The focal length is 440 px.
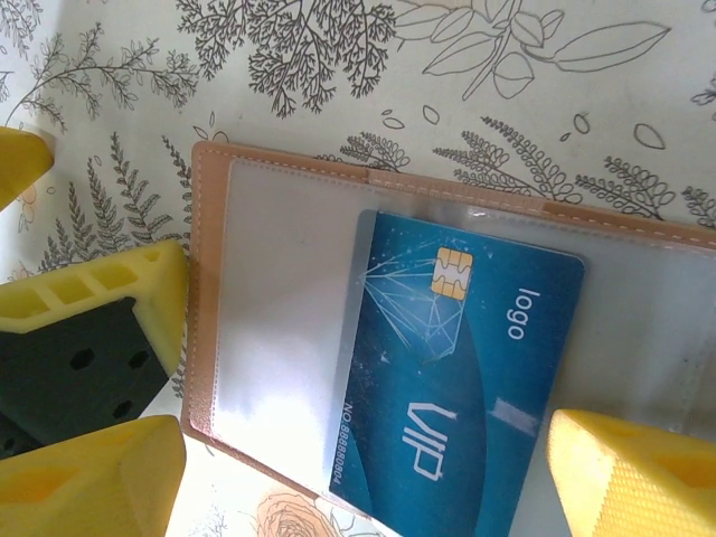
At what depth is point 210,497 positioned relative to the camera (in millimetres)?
173

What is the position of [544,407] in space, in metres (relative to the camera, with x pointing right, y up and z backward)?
(0.043, -0.033, -0.102)

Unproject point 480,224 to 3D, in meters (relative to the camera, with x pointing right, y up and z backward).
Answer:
(0.029, 0.011, -0.106)

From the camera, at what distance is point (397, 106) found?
0.113 metres

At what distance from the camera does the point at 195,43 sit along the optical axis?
0.466ft

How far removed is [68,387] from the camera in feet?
0.350

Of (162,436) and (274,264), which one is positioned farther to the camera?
(274,264)

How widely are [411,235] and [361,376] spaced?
0.043 metres

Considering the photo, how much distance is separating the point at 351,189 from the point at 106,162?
0.114 meters

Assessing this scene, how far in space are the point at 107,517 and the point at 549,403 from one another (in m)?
0.091

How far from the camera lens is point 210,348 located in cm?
15.5

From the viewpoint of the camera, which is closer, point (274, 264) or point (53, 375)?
point (53, 375)

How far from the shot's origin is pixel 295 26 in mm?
124

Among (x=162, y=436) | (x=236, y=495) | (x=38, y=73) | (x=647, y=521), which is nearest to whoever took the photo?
(x=647, y=521)

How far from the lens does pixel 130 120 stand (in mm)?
163

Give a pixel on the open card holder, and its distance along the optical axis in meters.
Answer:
(208,224), 0.147 meters

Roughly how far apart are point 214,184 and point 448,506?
119mm

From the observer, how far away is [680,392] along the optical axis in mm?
92
